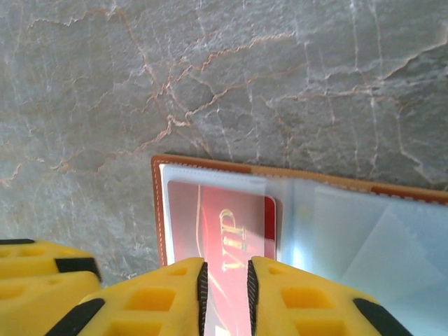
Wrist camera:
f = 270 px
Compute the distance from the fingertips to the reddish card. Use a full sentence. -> The reddish card is located 1.0 inches from the end effector's fingertips.
